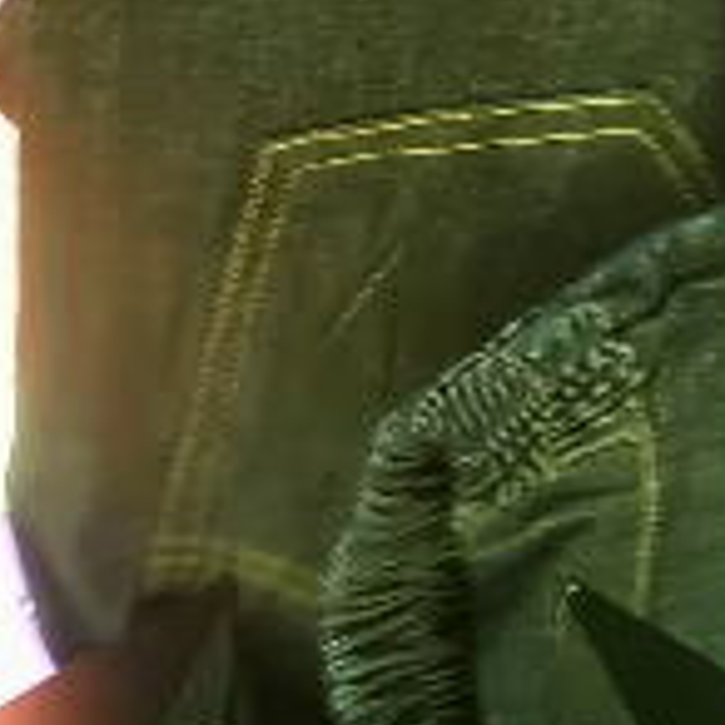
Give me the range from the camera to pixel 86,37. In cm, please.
25.0
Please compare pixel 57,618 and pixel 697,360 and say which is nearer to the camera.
pixel 697,360
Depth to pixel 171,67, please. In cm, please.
24.9
